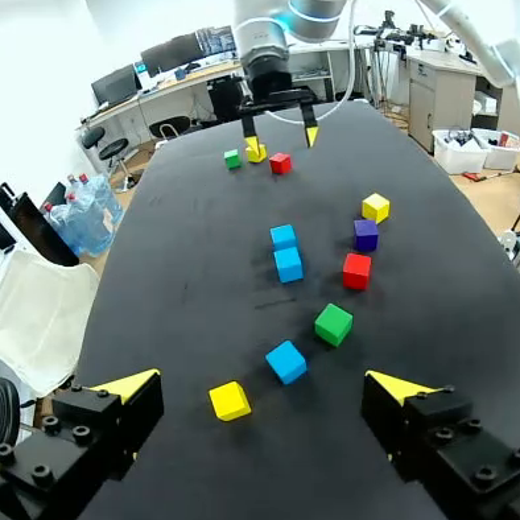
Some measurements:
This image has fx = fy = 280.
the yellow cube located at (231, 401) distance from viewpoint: 10 inches
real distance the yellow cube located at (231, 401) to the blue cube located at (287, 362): 3 inches
